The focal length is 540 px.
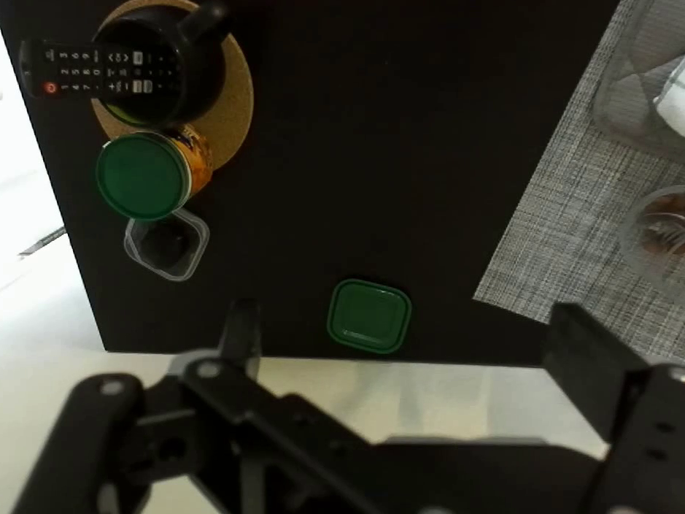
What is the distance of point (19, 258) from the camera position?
108.7 centimetres

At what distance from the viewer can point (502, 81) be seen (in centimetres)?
49.9

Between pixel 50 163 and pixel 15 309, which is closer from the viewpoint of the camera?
pixel 50 163

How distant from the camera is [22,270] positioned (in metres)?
1.002

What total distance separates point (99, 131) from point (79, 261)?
0.183 meters

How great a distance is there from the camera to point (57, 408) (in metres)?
0.624

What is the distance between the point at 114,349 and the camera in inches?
28.84

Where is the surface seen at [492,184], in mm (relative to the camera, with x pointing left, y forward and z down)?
(-147, 543, -72)

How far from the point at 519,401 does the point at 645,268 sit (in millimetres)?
179

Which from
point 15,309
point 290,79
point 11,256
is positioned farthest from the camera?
point 11,256

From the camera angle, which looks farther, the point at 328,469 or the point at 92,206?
the point at 92,206

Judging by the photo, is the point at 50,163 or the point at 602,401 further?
the point at 50,163

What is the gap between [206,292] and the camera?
0.660m

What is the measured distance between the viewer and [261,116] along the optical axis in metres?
0.546

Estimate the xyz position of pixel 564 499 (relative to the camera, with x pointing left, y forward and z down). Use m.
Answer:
(-0.035, 0.087, 0.038)

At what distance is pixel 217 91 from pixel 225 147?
61mm

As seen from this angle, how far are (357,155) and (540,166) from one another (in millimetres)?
174

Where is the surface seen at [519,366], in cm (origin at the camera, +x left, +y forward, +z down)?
(-20.2, 63.3, 12.5)

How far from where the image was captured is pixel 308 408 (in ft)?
0.316

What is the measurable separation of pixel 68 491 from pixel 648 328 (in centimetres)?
61.1

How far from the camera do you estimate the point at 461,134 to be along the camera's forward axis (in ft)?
1.724

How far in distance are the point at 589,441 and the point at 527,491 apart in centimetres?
49.1

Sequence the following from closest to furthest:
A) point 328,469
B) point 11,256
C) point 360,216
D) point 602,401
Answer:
point 328,469 < point 602,401 < point 360,216 < point 11,256
